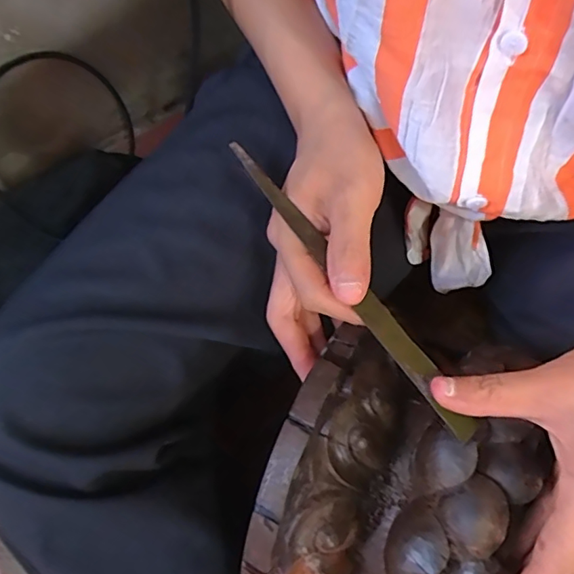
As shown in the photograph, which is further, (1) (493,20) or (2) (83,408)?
(2) (83,408)

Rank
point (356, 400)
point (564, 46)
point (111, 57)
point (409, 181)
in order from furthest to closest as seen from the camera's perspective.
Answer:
1. point (111, 57)
2. point (409, 181)
3. point (356, 400)
4. point (564, 46)

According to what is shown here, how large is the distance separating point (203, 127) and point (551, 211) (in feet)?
0.72

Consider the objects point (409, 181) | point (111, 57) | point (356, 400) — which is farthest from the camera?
point (111, 57)

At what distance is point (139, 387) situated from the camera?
0.30 metres

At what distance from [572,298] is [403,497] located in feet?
0.57

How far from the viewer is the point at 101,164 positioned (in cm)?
52.3

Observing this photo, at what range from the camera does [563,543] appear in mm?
205

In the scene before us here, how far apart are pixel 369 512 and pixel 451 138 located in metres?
0.20

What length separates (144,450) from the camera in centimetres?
28.8

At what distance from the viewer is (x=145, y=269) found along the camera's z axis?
0.980ft

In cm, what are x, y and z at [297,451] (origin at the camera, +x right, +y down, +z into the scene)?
(0.5, 8.4, 25.9)

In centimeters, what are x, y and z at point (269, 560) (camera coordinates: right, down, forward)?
(-0.9, 13.9, 25.6)

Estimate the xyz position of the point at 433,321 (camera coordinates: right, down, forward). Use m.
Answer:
(0.125, 0.030, 0.436)

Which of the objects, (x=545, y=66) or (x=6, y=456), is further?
(x=6, y=456)

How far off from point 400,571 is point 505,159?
0.21 m

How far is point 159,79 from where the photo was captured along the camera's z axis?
594mm

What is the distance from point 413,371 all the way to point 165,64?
0.49m

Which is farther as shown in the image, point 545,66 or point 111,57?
point 111,57

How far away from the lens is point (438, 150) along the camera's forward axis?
0.27 m

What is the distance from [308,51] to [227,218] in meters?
0.11

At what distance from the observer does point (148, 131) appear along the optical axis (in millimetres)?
626

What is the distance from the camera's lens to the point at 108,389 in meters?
0.29
